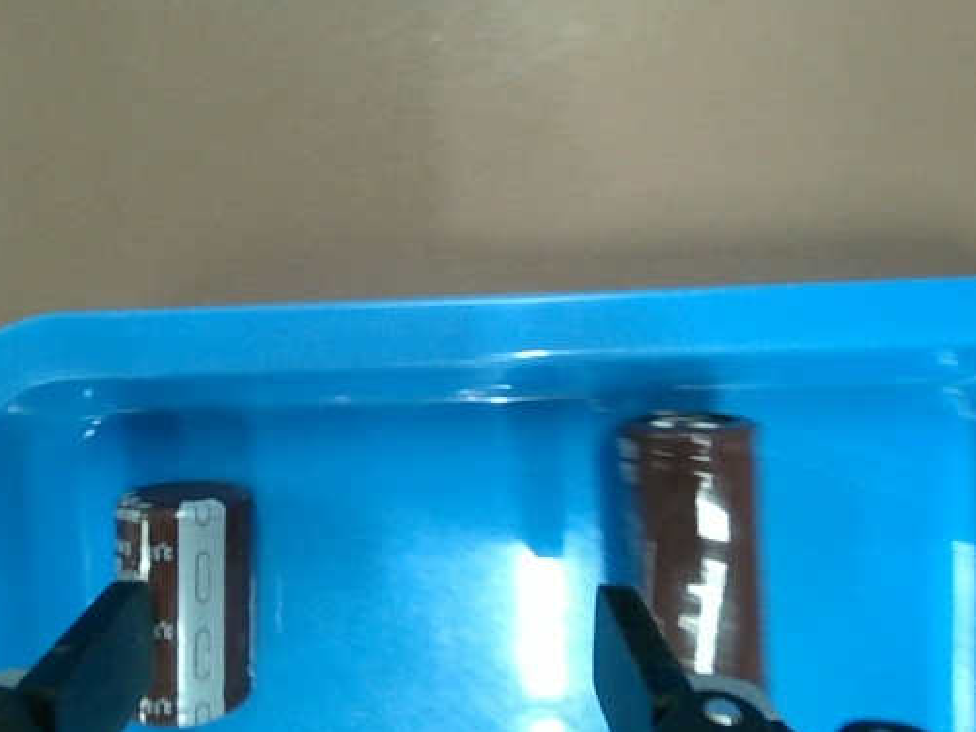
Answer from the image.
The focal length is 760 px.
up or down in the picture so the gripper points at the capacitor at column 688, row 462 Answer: up
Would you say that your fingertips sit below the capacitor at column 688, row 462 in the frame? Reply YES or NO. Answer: YES
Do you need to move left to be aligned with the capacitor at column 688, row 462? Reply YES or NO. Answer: NO
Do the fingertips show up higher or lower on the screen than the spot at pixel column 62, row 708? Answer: higher
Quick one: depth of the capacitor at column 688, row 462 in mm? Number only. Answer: 156
